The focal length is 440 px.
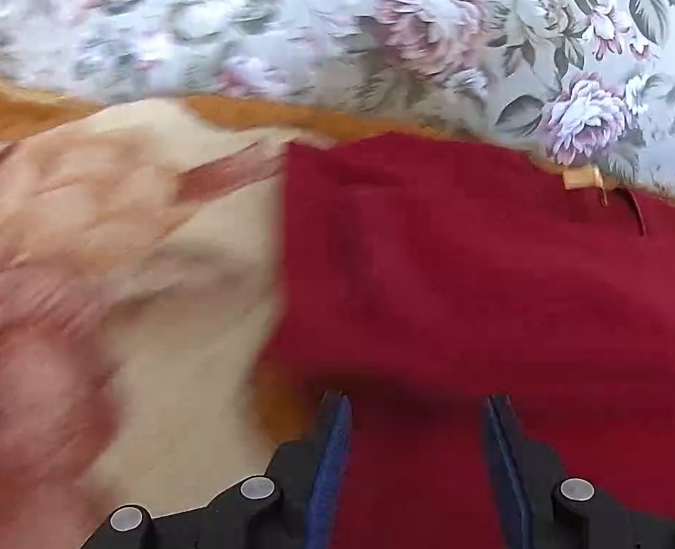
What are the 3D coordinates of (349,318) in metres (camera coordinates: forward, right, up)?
(0.188, 0.005, -0.018)

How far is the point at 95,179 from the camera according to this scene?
25.6 centimetres

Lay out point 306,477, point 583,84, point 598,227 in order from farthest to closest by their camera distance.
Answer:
1. point 583,84
2. point 598,227
3. point 306,477

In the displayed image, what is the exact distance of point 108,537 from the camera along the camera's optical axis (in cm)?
6.4

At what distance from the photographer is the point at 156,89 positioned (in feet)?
1.101

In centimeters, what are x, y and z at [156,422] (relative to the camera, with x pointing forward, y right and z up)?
(16.2, -7.5, -5.7)

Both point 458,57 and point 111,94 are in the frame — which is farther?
point 111,94

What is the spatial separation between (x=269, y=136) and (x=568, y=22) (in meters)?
0.250

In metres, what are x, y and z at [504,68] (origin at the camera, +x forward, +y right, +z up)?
(0.304, 0.124, 0.164)

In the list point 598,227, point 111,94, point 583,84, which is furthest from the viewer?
point 111,94

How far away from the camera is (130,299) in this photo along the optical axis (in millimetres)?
199

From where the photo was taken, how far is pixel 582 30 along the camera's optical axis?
279mm

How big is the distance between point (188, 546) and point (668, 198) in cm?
46.5

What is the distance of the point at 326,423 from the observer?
0.099m

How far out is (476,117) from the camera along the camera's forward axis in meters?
0.330

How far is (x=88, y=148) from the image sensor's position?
0.271 metres

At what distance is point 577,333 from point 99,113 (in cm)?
34.6

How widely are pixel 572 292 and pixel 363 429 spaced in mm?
126

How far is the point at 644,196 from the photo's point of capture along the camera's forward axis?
310 mm

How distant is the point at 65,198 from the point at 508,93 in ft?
1.079

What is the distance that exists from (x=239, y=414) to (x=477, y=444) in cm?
9.5

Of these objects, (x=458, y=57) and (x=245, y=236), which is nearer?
(x=245, y=236)

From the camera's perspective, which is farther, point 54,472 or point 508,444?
point 54,472
